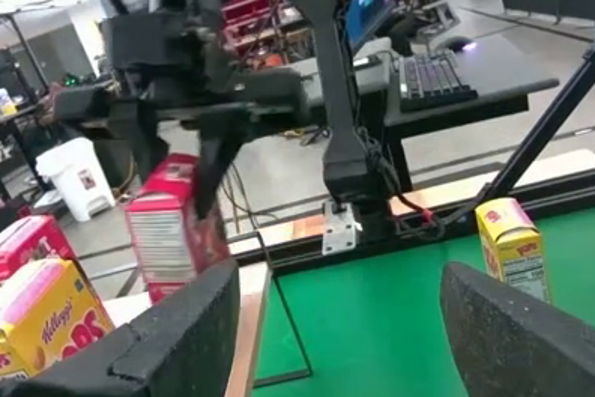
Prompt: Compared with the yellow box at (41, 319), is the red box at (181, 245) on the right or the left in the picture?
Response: Right

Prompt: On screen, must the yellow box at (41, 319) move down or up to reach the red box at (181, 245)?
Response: Up

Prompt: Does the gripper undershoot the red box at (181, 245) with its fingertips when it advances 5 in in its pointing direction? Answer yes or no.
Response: Yes

